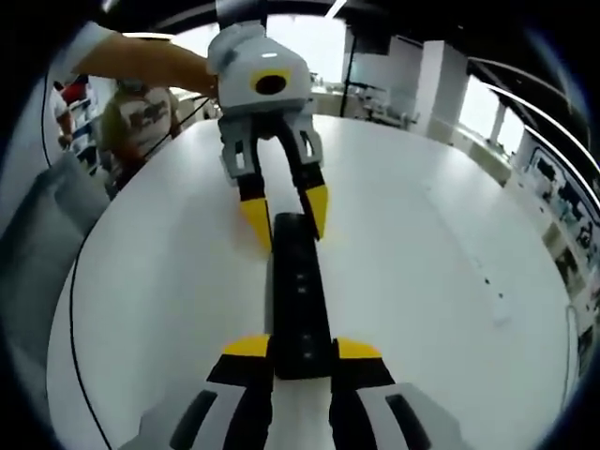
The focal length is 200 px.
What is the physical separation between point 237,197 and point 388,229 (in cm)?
19.7

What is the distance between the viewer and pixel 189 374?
0.11 m

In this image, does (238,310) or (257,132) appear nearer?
(238,310)

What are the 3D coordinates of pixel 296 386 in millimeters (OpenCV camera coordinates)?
(-3, 103, 112)

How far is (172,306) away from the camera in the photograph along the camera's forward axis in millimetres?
143

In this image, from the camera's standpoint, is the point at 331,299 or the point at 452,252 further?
the point at 452,252

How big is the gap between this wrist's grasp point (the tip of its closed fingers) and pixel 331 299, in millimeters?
37

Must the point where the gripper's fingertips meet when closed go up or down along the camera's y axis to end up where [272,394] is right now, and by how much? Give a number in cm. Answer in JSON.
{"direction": "down", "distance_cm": 5.2}

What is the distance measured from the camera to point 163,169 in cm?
31.2

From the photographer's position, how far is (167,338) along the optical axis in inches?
4.84

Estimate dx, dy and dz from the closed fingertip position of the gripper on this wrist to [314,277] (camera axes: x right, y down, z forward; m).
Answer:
(-0.002, -0.029, 0.011)

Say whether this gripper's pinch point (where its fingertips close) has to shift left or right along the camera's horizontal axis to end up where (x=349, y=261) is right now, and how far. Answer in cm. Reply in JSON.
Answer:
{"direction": "right", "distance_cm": 3.5}

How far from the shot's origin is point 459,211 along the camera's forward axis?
274 millimetres

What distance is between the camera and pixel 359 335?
14.1 centimetres

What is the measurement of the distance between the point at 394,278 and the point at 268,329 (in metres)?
0.13

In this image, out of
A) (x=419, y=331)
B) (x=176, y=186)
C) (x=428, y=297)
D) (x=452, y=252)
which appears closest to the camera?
(x=419, y=331)

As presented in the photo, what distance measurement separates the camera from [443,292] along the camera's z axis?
16.7 cm

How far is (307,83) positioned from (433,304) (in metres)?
0.23

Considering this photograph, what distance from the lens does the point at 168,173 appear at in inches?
11.67

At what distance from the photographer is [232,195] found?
251mm

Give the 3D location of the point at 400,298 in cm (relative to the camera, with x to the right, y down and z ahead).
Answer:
(9.3, 5.4, 16.3)

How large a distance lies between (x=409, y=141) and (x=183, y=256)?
2.263 feet

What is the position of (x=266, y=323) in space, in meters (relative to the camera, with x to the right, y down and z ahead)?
(-0.027, 0.065, 0.144)

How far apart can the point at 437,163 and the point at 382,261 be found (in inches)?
17.44

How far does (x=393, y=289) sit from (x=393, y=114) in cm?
304.8

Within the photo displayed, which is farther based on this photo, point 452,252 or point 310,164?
point 452,252

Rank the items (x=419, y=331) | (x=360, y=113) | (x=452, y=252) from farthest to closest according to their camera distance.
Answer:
(x=360, y=113) → (x=452, y=252) → (x=419, y=331)
